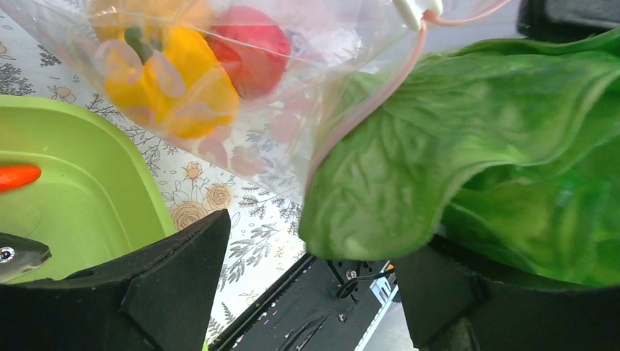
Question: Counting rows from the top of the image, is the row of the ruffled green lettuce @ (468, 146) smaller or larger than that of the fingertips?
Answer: smaller

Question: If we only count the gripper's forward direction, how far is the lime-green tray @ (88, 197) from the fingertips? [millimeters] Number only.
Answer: 76

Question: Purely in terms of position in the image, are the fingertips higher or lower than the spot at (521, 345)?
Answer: higher

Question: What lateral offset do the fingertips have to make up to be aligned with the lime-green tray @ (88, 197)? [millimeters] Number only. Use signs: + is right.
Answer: -189

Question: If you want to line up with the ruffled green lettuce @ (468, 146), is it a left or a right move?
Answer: right

